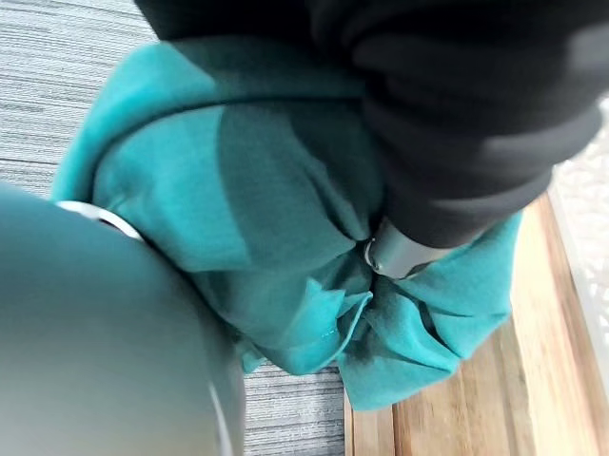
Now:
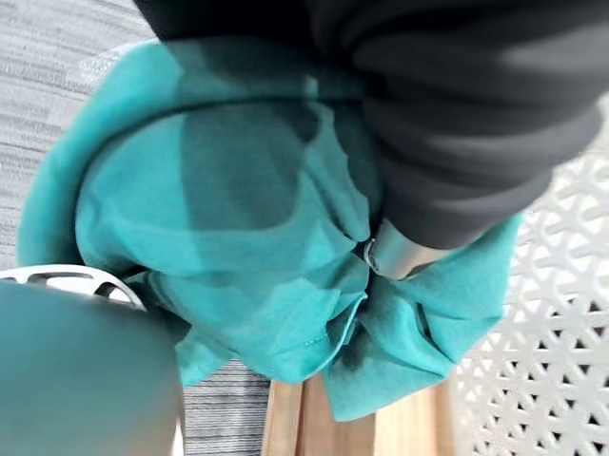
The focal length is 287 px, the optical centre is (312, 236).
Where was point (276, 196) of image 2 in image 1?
moved
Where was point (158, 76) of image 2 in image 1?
moved
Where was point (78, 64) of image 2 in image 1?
hidden
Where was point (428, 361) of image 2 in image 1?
moved
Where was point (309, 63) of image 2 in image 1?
on the gripper
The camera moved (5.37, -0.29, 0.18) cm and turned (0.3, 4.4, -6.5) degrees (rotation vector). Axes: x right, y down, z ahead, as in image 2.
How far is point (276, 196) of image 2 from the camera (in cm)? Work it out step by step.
Same point in image 1: it moved, so can't triangulate
Depth ≈ 7.3 cm
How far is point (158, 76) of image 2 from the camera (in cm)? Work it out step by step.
Same point in image 1: it moved, so can't triangulate
Depth ≈ 6.7 cm
